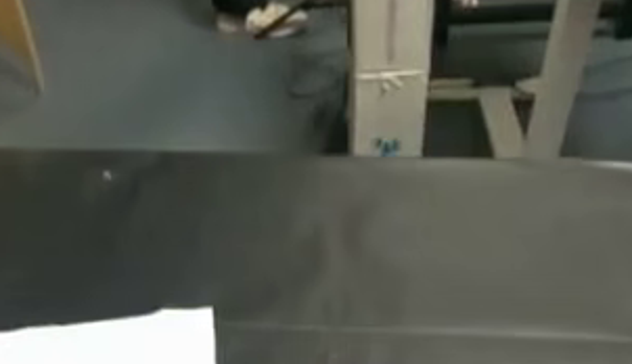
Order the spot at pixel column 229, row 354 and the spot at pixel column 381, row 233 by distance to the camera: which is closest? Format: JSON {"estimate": "spot at pixel column 229, row 354"}
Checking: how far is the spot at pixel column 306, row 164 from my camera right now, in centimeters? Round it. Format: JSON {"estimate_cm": 40}
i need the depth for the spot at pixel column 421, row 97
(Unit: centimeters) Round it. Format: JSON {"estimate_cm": 125}
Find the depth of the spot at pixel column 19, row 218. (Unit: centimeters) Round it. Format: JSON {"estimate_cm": 37}
